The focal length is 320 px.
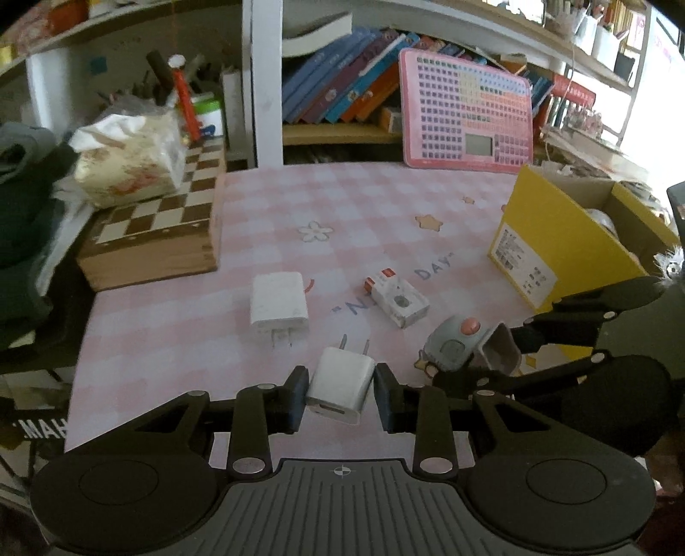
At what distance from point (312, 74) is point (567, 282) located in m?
0.49

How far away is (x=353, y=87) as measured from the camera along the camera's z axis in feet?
1.56

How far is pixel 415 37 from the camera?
0.42 metres

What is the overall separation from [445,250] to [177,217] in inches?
11.20

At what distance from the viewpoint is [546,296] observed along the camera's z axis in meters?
0.27

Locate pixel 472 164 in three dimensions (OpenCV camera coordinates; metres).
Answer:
(0.235, -0.241, 0.521)

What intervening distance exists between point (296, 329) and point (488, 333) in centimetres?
14.6

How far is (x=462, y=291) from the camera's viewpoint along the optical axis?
301 millimetres

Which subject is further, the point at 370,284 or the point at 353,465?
the point at 370,284

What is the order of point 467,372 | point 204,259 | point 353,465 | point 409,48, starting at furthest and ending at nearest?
point 409,48
point 204,259
point 467,372
point 353,465

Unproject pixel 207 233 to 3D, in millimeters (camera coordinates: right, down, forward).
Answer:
(-121, -55, 264)

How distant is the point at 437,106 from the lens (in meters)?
0.46

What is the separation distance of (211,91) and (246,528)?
60.4 centimetres

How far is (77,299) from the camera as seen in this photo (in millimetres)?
240

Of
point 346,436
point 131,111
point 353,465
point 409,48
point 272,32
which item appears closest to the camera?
point 353,465

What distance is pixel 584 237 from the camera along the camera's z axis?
0.21 meters

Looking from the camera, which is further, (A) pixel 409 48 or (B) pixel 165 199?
(A) pixel 409 48

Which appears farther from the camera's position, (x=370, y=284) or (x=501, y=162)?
(x=501, y=162)

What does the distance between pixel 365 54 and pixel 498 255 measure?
0.41 metres

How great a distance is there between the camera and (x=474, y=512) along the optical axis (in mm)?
45

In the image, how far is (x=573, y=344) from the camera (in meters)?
0.16

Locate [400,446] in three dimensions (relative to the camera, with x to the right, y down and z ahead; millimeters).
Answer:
(37, 100, 193)

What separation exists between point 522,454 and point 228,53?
73.0cm
